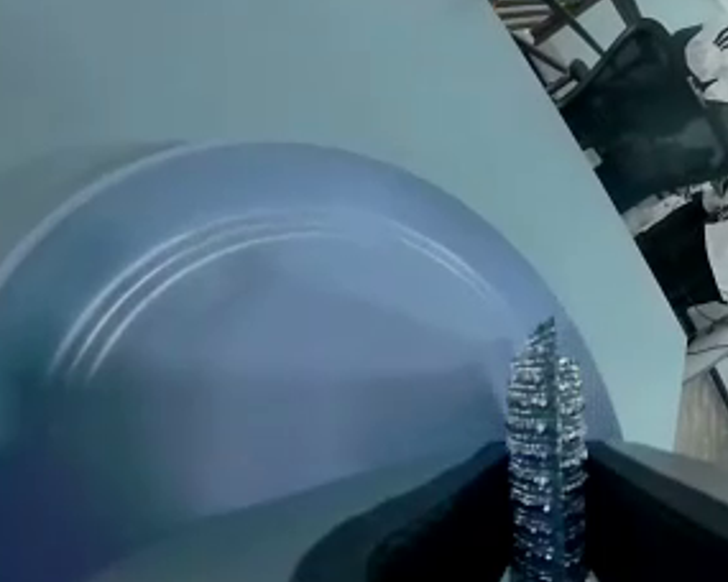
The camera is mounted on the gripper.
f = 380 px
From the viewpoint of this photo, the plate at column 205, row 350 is 13.0 centimeters away.
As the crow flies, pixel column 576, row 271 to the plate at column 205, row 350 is 31.3 centimeters.
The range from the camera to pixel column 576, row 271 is 32.3 centimeters.
